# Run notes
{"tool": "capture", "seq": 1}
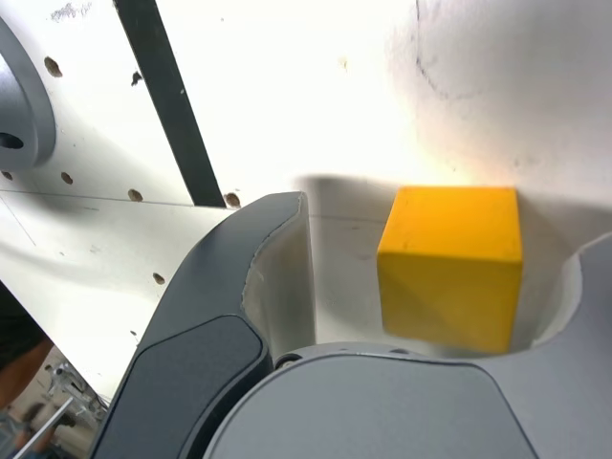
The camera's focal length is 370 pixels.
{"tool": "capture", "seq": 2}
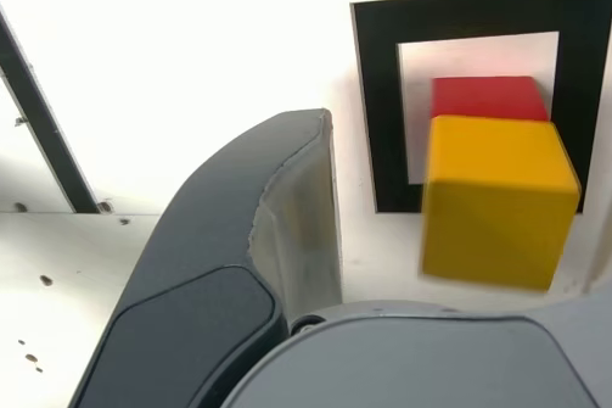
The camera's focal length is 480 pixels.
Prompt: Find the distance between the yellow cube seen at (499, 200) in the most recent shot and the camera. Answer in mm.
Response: 132 millimetres.

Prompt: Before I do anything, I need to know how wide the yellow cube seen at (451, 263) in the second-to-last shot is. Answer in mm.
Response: 39 millimetres.

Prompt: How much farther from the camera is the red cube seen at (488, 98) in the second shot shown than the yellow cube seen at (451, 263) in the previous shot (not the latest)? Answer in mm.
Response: 73 millimetres.

